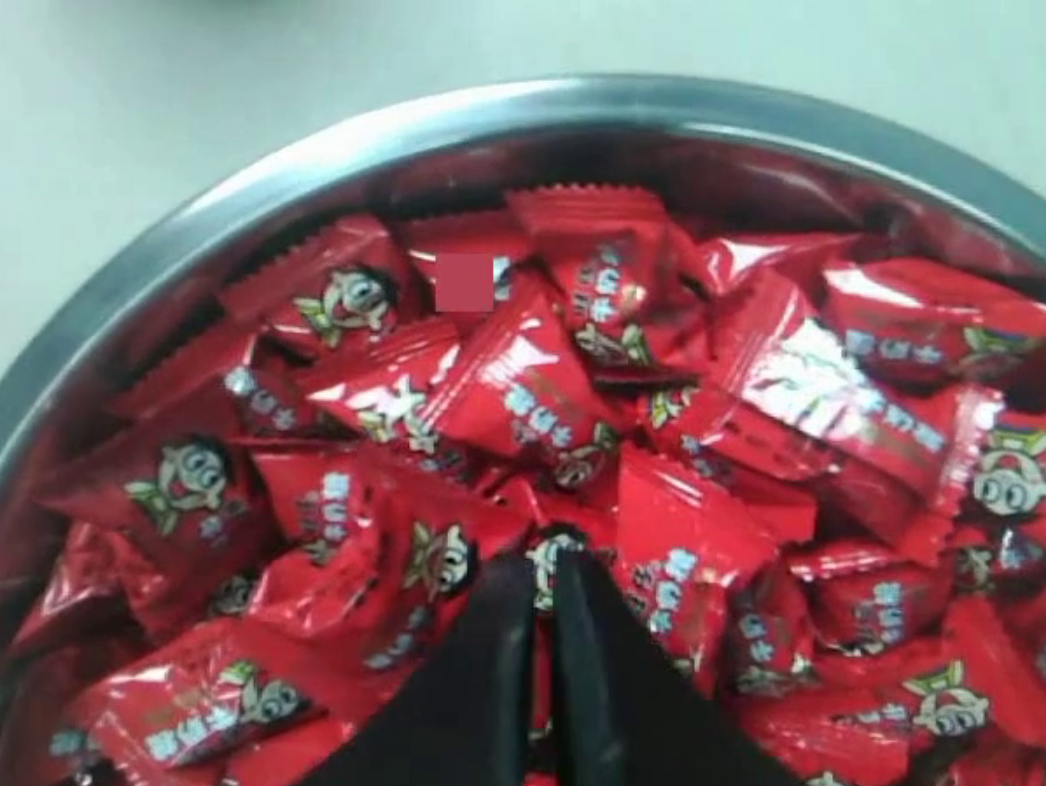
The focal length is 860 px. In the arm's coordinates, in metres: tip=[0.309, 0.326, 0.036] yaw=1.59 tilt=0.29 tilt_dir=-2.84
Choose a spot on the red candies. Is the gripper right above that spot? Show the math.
Red candies: at (518, 394)
Spot straight below the gripper: (555, 564)
Gap right in the image ≈ -0.007 m
Gap up in the image ≈ 0.027 m
Image right, in the arm's axes = (cos(yaw), sin(yaw)) = (cos(1.59), sin(1.59)) = (-0.019, 1.000)
Image up, in the arm's axes = (-sin(yaw), cos(yaw)) = (-1.000, -0.019)
Move = gap right * image right + gap up * image up = -0.007 * (-0.019, 1.000) + 0.027 * (-1.000, -0.019) = (-0.027, -0.008) m
New position = tip + move = (0.309, 0.326) + (-0.027, -0.008) = (0.282, 0.318) m
Length of the move = sqrt((-0.027)^2 + (-0.008)^2) = 0.028 m
Lined up (within 0.02 m)? 0.028 >= 0.02, so no
